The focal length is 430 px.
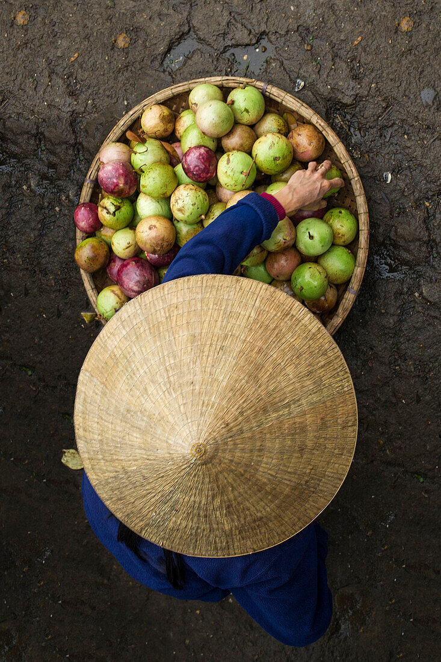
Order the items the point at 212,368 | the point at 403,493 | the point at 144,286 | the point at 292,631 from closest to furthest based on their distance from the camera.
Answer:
the point at 212,368
the point at 292,631
the point at 144,286
the point at 403,493

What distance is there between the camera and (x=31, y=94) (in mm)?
2525

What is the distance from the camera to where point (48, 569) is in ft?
8.98

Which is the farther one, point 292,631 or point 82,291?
point 82,291

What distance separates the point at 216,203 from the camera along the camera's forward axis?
2051 mm

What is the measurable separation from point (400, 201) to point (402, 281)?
43 cm

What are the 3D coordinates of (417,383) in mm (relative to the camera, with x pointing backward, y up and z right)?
(-2412, -297, 1113)

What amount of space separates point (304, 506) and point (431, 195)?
1.86 m

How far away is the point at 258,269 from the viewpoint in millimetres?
2084

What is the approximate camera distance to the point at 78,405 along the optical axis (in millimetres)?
1329

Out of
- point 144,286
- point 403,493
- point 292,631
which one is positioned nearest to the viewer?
point 292,631

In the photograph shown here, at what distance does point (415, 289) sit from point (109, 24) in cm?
230

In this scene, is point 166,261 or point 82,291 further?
point 82,291

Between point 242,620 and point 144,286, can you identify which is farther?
point 242,620

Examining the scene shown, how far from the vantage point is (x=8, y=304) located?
2.66 metres

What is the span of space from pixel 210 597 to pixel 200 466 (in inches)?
39.0

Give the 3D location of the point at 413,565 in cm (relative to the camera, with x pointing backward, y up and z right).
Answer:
(-248, -136, 112)

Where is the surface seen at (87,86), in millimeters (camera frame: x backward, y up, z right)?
(-2496, 1424, -776)

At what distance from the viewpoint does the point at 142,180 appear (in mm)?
1985

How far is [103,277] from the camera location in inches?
91.4

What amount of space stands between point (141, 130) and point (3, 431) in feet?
6.60

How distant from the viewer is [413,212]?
233cm

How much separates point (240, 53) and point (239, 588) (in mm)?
2655
